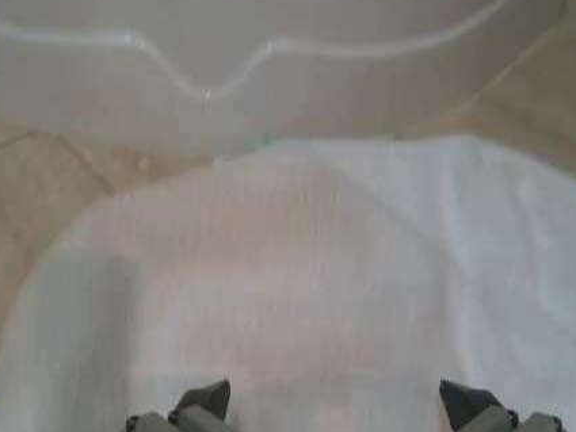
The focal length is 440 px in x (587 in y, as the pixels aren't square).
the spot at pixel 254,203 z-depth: 30.2 centimetres
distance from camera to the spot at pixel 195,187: 29.7 centimetres
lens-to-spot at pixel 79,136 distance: 54.3 centimetres
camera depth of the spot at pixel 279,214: 30.1 centimetres
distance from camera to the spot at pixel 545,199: 39.4 centimetres
